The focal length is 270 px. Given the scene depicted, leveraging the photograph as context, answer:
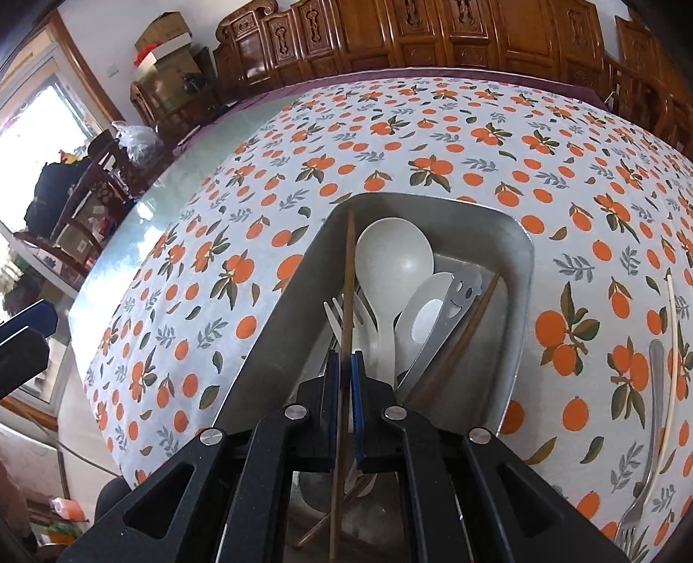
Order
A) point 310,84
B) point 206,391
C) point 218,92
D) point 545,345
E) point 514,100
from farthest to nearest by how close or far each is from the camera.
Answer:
point 218,92
point 310,84
point 514,100
point 206,391
point 545,345

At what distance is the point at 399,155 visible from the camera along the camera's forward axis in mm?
278

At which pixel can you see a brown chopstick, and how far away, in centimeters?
(348, 278), 15.5 centimeters

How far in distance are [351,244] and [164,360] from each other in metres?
0.217

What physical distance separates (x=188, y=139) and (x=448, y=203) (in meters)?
1.576

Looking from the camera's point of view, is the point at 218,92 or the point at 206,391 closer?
the point at 206,391

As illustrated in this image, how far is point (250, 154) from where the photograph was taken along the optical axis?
414mm

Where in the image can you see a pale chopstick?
(674, 340)

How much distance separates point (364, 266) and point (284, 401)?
102 mm

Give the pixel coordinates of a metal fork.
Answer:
[657,414]

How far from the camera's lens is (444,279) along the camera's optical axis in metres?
0.154

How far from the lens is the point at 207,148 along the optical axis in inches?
21.76

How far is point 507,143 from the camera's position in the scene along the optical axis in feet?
0.809

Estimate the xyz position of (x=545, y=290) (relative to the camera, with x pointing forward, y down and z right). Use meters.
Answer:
(0.152, 0.004, 0.139)

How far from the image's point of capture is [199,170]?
0.473m

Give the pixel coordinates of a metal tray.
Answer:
(518,305)

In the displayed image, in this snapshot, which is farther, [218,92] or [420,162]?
[218,92]

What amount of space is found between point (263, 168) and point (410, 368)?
34.6 cm

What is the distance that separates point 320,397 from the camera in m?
0.089

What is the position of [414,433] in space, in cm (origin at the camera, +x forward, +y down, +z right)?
(6.8, 4.4, 2.0)

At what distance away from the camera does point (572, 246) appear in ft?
0.525
